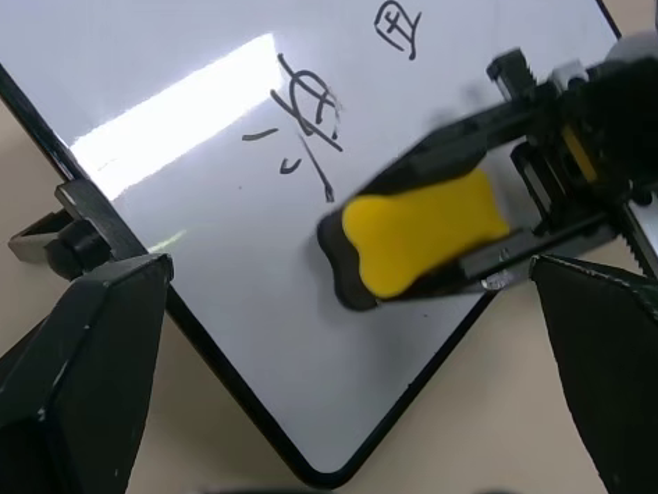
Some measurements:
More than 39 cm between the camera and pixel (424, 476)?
No

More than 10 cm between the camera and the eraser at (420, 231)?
Yes

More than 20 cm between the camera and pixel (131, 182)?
No

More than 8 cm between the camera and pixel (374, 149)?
Yes

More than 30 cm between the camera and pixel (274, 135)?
No

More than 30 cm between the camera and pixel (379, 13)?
No

